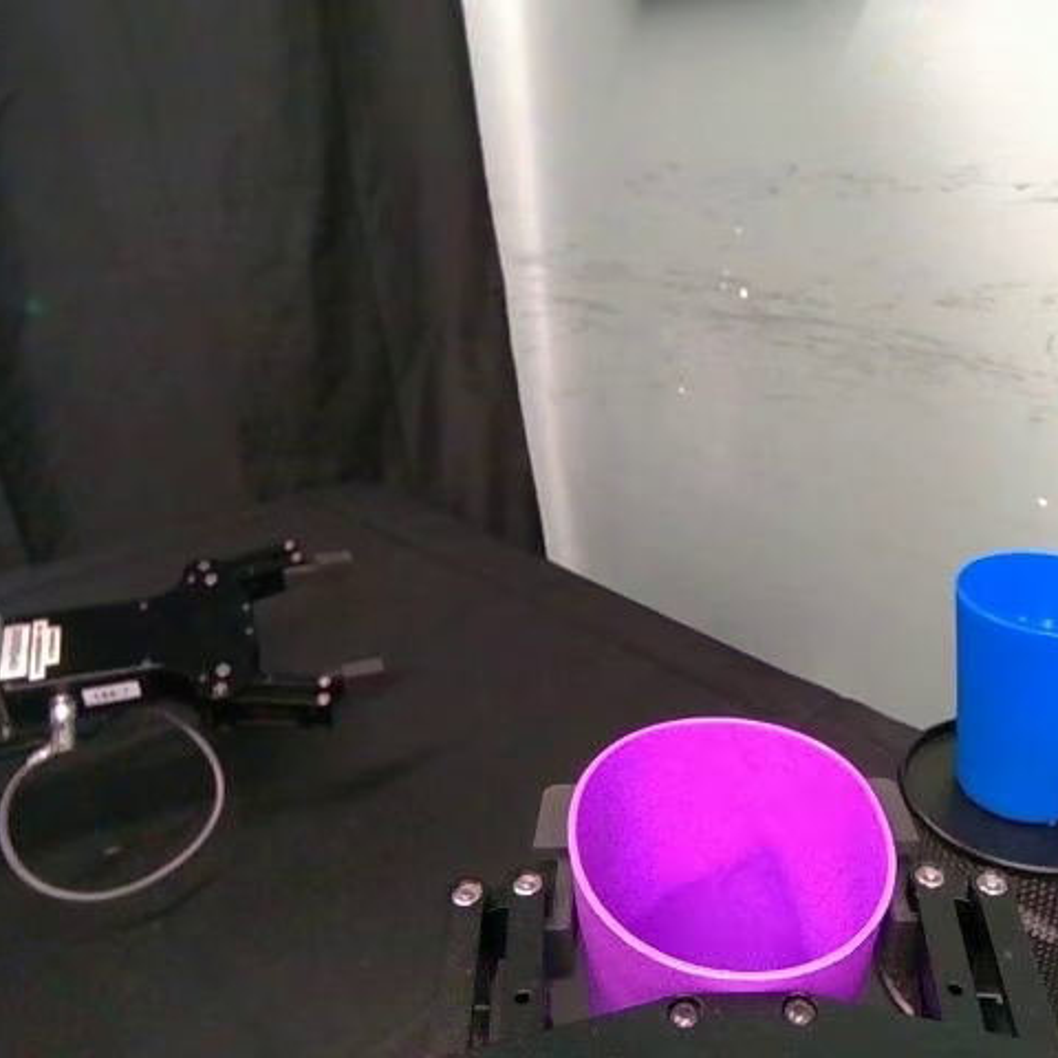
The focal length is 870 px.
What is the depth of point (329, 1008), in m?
0.35
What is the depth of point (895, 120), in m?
0.70
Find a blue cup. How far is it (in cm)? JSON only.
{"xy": [1023, 728], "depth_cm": 28.5}
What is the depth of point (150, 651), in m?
0.38
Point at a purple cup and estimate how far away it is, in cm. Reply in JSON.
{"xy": [730, 843], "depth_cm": 16.7}
